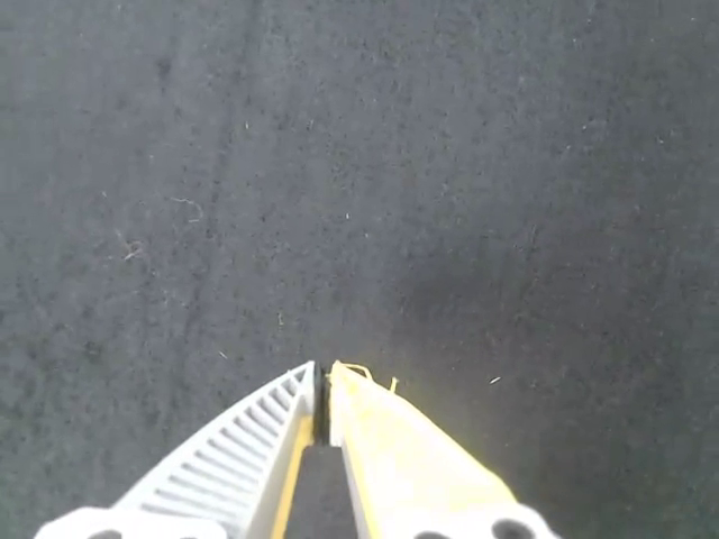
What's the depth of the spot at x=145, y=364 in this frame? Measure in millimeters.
around 179 mm
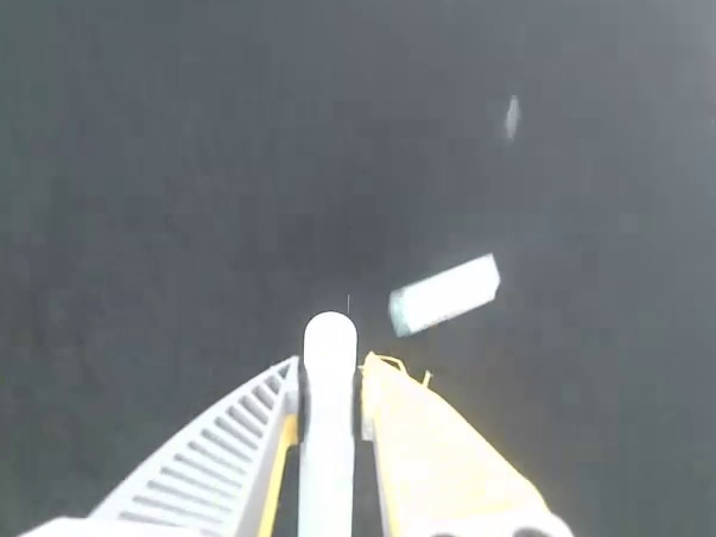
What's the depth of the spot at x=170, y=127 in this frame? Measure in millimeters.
around 248 mm
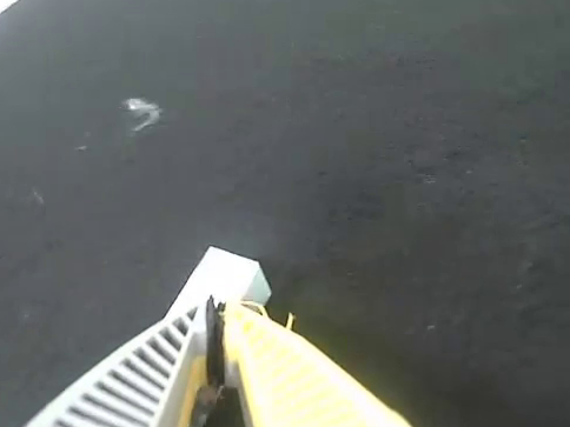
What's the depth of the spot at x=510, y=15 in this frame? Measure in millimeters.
around 198 mm
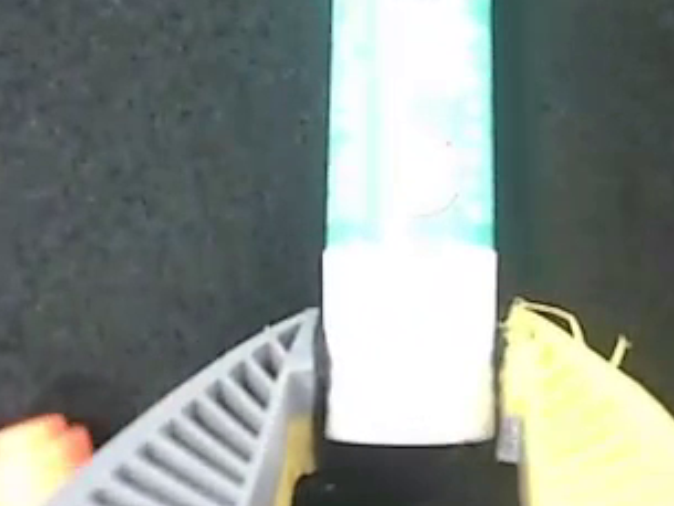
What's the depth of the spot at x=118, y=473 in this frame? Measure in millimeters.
around 100 mm
